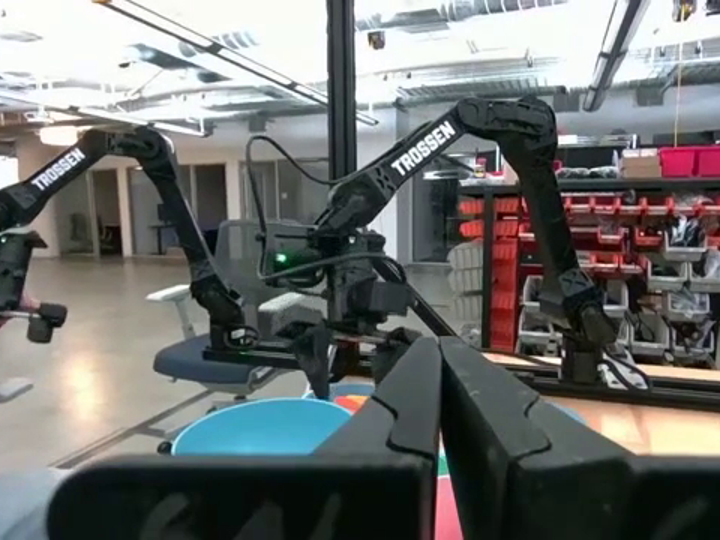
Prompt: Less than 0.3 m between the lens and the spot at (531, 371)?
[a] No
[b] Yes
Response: a

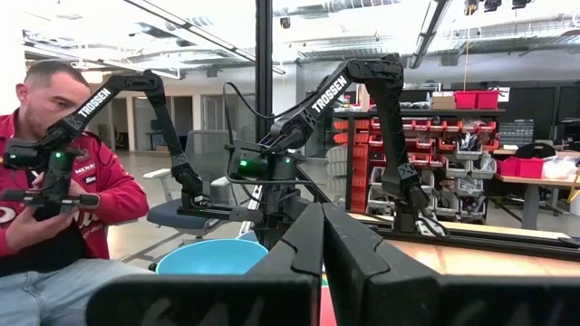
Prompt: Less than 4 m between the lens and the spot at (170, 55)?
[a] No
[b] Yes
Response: a

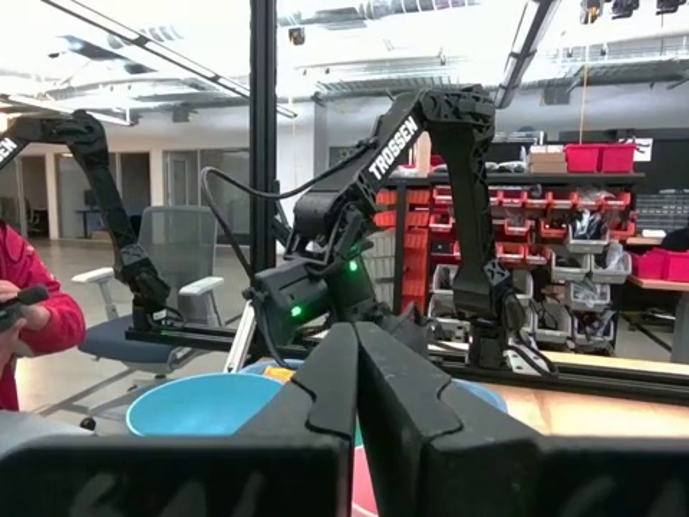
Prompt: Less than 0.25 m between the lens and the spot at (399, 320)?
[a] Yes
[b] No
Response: b

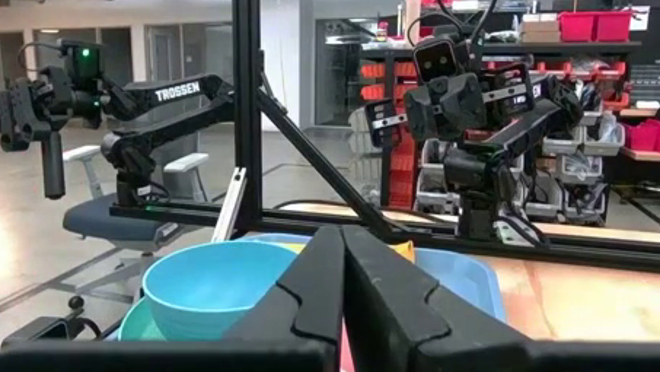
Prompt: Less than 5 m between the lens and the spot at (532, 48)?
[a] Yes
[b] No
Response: a

